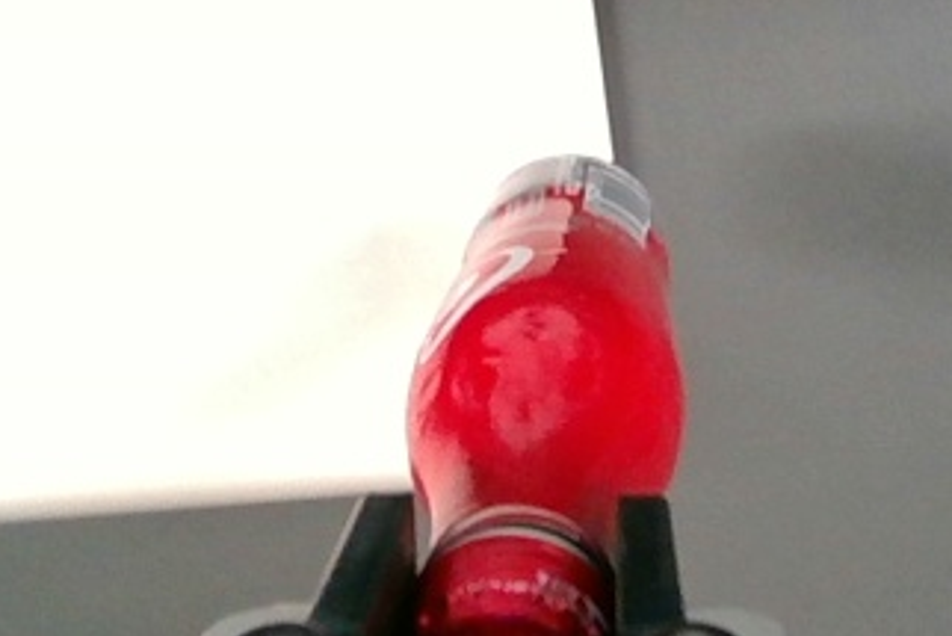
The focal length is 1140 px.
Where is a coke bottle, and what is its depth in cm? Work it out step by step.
Position in the image: (548, 406)
Edges: (413, 470), (674, 475)
Apparent size = √((674 - 413)² + (475 - 470)²) = 261 px
Physical size ≈ 4.2 cm
Depth = focal length × physical size / apparent size = 1140 × 4.2 / 261 = 18.3 cm
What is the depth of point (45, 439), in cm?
50.3
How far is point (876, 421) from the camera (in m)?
0.477
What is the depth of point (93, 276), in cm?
48.7
